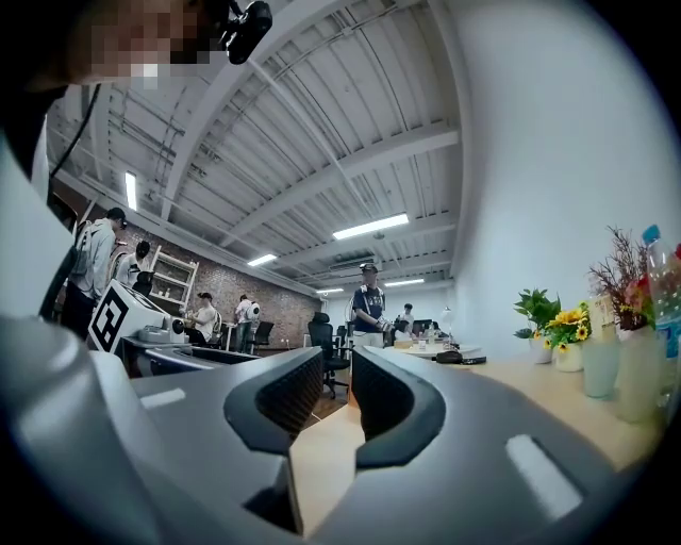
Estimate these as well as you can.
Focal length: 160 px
Prompt: Compare the depth of pixel column 430, row 179 and pixel column 285, row 279. Which is farther?
Response: The more distant is pixel column 285, row 279.

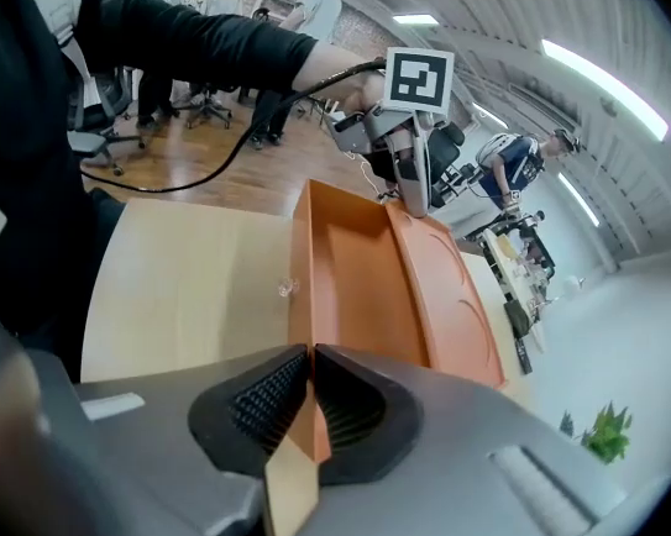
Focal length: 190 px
Prompt: Compare the depth of pixel column 344, row 352 and pixel column 189, row 161. Which is farther?
Response: The more distant is pixel column 189, row 161.

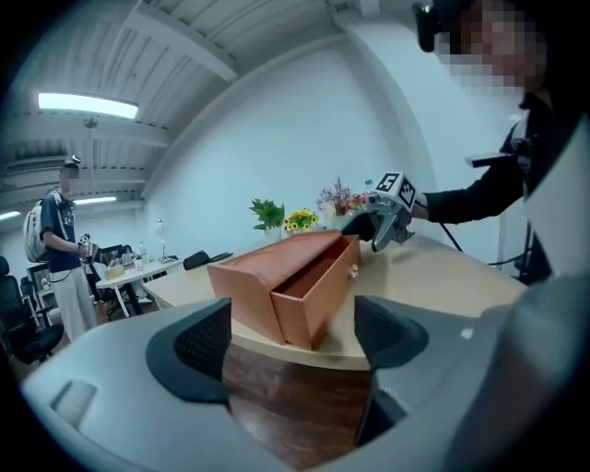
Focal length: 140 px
Prompt: Compare the depth of pixel column 261, row 298 and pixel column 267, row 131. Which is farther?
Response: The more distant is pixel column 267, row 131.

